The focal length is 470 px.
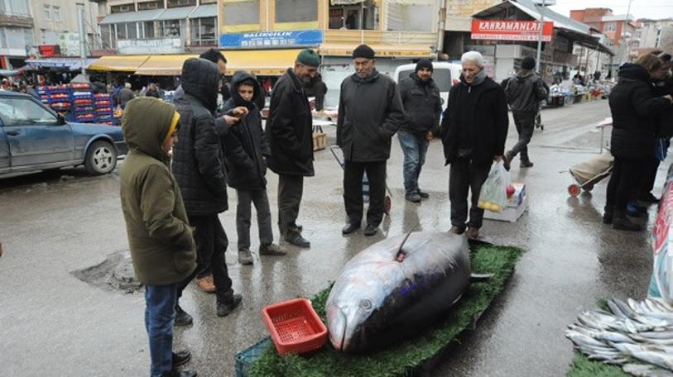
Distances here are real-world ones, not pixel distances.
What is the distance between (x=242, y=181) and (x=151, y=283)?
1980mm

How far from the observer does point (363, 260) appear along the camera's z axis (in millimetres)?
3084

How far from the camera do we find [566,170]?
29.9 ft

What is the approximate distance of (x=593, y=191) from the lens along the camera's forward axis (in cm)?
751

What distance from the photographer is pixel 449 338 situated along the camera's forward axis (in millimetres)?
2943

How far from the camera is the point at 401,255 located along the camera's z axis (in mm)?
3078

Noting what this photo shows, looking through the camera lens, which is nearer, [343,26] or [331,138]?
[331,138]

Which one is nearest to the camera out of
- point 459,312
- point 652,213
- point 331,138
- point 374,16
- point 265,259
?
point 459,312

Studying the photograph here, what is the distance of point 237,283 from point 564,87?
29196mm

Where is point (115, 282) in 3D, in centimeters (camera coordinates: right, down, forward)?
(-202, 86, 432)

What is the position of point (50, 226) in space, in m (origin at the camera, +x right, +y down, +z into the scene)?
(-3.71, 0.50, 6.14)

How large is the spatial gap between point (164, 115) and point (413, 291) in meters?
1.76

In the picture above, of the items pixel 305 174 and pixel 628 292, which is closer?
pixel 628 292

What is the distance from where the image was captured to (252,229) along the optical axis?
583 centimetres

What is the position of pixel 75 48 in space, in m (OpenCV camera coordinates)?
(-20.90, -11.25, 37.84)

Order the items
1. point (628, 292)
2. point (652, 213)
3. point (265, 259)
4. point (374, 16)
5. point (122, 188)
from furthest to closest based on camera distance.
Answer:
point (374, 16)
point (652, 213)
point (265, 259)
point (628, 292)
point (122, 188)

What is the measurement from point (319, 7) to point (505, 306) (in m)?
24.7

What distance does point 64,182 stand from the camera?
8820 mm

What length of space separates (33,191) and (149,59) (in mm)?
27286

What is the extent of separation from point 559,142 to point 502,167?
8940 mm

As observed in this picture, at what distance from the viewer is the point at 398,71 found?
13.6m

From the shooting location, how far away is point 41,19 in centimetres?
5094

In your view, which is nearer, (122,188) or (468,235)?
(122,188)
